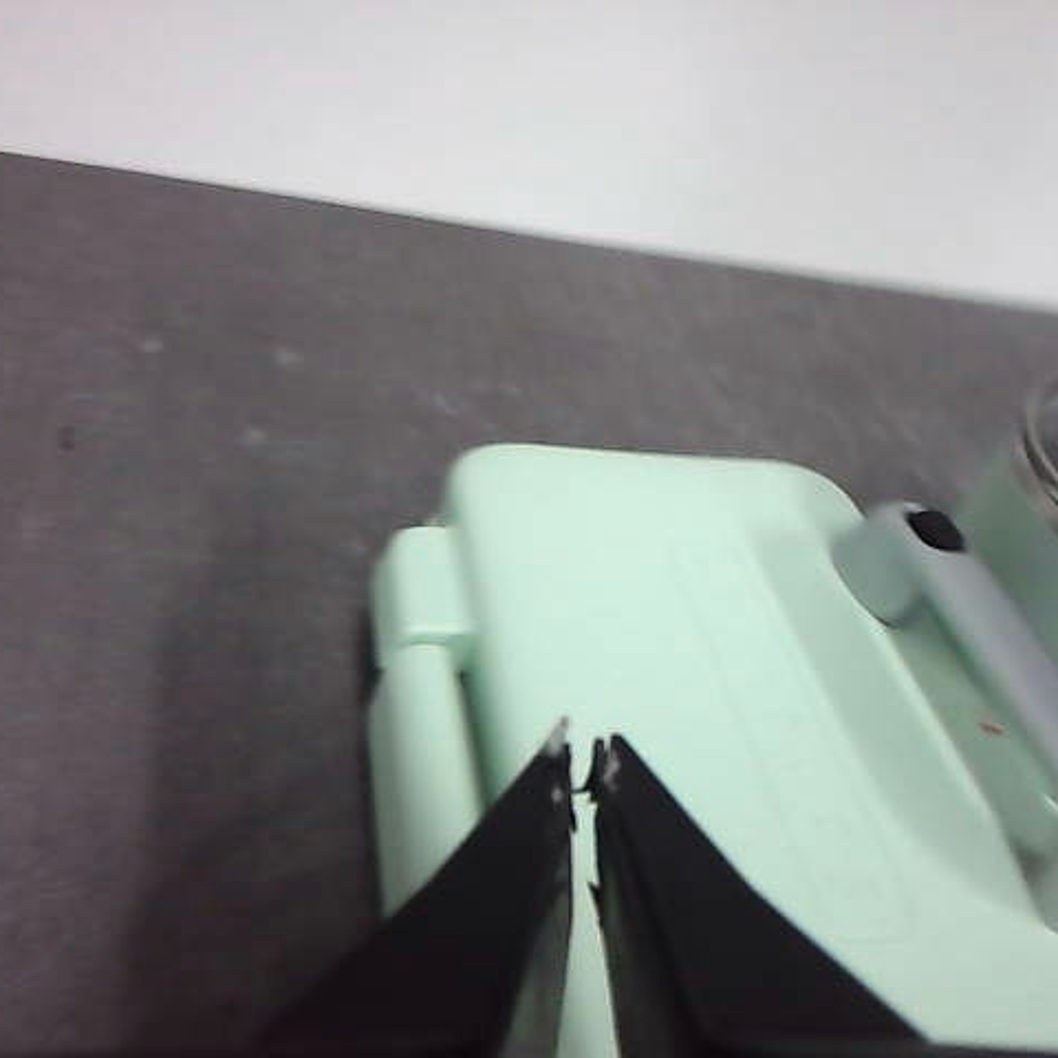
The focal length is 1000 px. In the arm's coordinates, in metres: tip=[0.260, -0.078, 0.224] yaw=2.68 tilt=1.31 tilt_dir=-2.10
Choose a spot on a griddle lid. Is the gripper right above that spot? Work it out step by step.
Griddle lid: at (702, 686)
Where the gripper would land: below the picture
Error right in the picture ≈ 0.060 m
Error up in the picture ≈ 0.131 m
Picture right, in the arm's axes = (cos(yaw), sin(yaw)) = (cos(2.68), sin(2.68)) = (-0.895, 0.445)
Picture up, in the arm's axes = (-sin(yaw), cos(yaw)) = (-0.445, -0.895)
Move = error right · picture right + error up · picture up = 0.060 · (-0.895, 0.445) + 0.131 · (-0.445, -0.895) = (-0.112, -0.091) m
Goal = tip + move = (0.260, -0.078) + (-0.112, -0.091) = (0.148, -0.169) m
Distance to move = √((-0.112)² + (-0.091)²) = 0.144 m
Lined up (within 0.02 m)? 0.144 ≥ 0.02, so no
